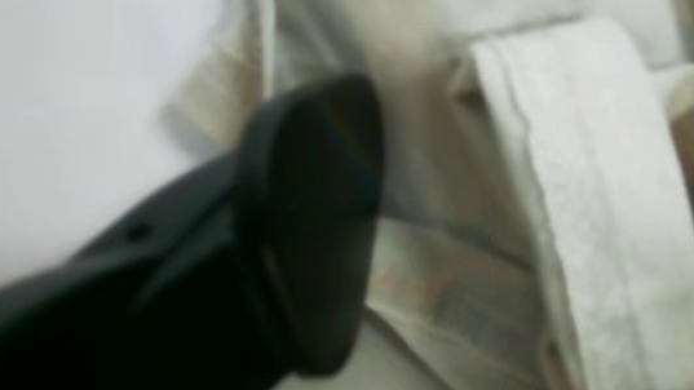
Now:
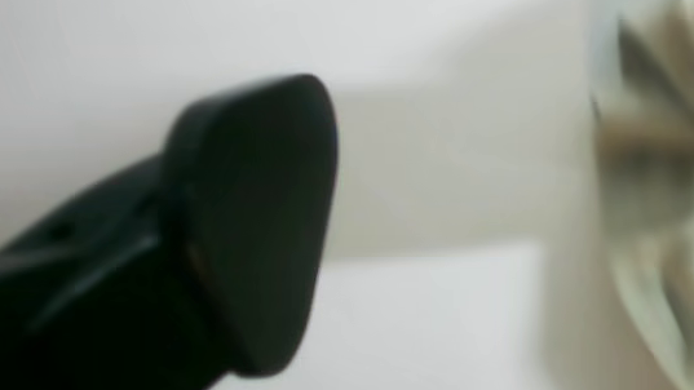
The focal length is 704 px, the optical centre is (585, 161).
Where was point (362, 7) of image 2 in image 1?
out of view
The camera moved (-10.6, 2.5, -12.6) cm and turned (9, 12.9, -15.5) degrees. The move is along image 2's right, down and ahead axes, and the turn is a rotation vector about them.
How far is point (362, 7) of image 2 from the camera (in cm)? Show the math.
In image 1: out of view, so can't triangulate
Estimated depth ≈ 25.6 cm
